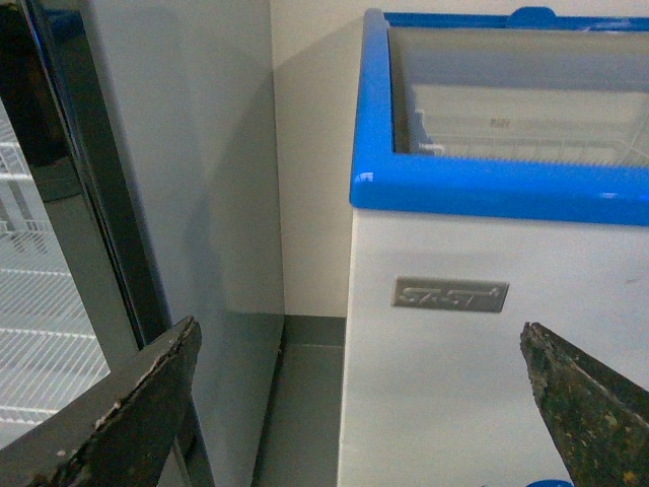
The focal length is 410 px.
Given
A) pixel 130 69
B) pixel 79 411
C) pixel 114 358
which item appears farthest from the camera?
pixel 114 358

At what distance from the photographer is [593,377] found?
7.7 cm

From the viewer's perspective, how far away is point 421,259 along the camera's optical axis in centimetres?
24.8

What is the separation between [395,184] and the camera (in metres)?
0.223

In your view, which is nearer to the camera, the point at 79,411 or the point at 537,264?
the point at 79,411

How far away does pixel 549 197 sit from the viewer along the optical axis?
219 millimetres

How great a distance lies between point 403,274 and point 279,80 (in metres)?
0.582

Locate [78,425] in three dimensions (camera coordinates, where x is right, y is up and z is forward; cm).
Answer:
(-3.9, -2.8, 6.3)

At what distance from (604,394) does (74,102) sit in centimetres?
26.0

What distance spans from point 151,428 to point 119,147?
22.7cm

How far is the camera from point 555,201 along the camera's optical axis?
0.220 meters

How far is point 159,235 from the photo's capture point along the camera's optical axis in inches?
12.71

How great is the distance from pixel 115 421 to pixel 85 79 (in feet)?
0.730

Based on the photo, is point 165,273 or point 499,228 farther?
point 165,273

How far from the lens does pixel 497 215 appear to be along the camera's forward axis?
0.747ft

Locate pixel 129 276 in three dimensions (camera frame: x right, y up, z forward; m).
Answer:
(-0.138, -0.019, 0.285)

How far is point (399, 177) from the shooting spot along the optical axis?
223mm

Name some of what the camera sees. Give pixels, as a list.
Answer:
- tall glass-door cabinet (61, 255)
